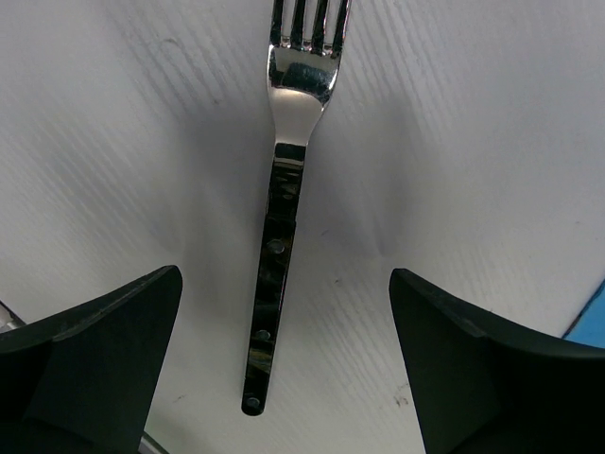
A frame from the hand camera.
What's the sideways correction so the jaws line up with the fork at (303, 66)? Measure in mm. 7 millimetres to the right
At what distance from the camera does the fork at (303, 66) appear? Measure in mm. 125 millimetres
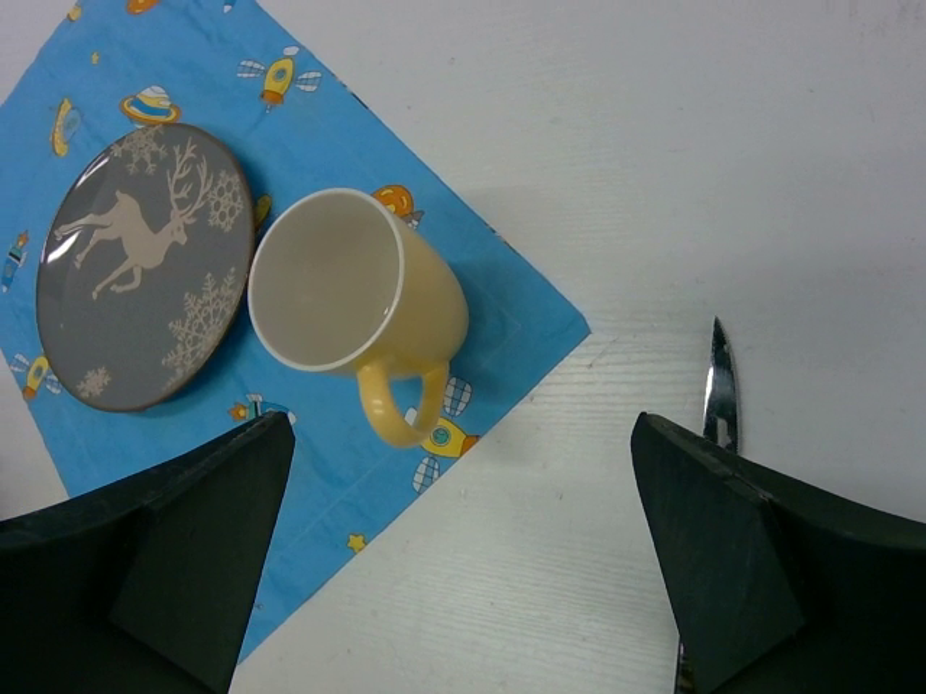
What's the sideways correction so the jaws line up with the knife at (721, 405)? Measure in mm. 123 millimetres to the right
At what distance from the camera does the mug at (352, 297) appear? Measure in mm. 290 millimetres
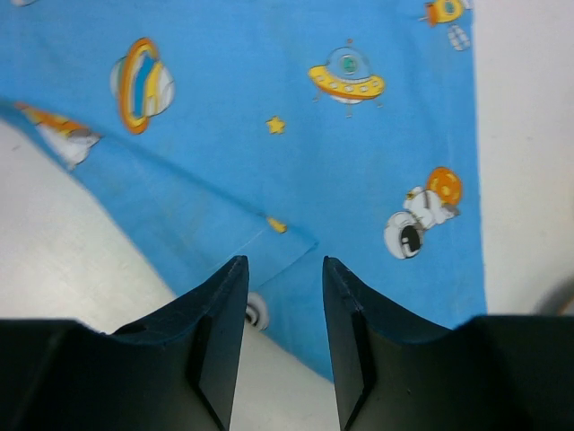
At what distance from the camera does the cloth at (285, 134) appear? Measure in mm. 245 millimetres
